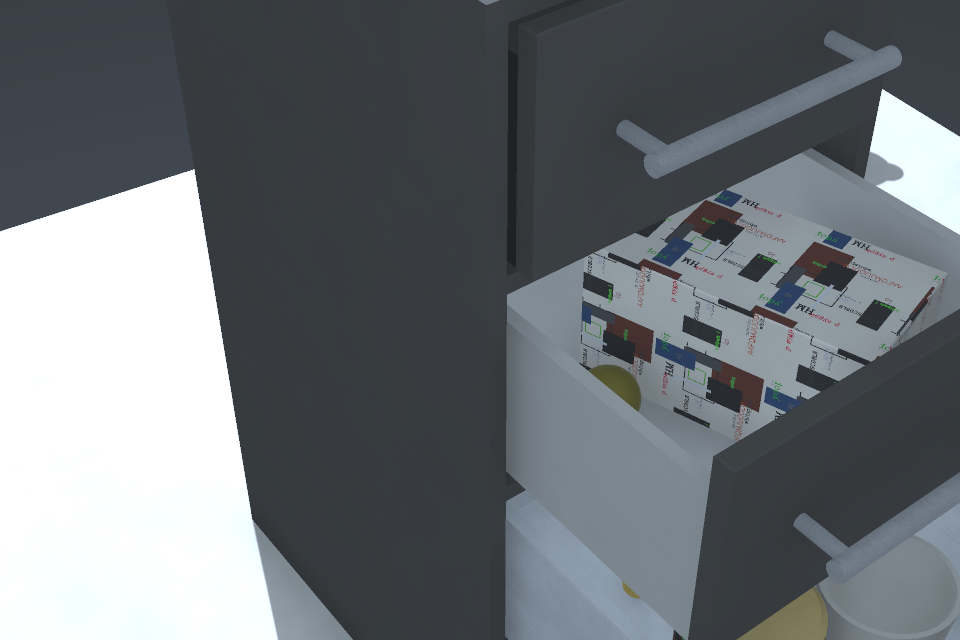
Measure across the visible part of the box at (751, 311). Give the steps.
Physical size ≈ 12.1 cm
Edges: (708, 427), (788, 213)
Size in the image = √((788 - 708)² + (427 - 213)²) = 228 px
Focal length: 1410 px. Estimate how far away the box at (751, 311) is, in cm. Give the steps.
Distance = focal length × physical size / size in the image = 1410 × 12.1 / 228 = 74.8 cm
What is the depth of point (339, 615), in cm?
101.1
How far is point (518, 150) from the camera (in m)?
0.599
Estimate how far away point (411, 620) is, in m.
0.892
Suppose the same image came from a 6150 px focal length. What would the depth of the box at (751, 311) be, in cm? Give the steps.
Distance = focal length × physical size / size in the image = 6150 × 12.1 / 228 = 326.4 cm
